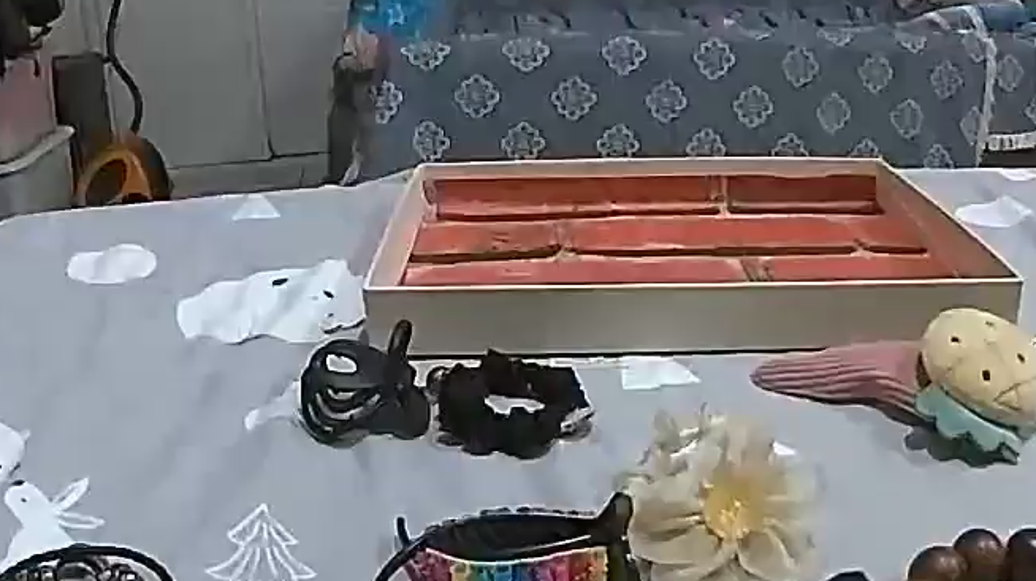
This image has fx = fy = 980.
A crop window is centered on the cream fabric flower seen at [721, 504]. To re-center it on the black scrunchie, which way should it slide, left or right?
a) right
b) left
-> b) left
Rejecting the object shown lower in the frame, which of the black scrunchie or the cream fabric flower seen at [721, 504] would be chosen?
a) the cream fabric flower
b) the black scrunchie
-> b) the black scrunchie
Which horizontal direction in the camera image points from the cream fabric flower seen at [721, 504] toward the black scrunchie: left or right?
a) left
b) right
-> a) left
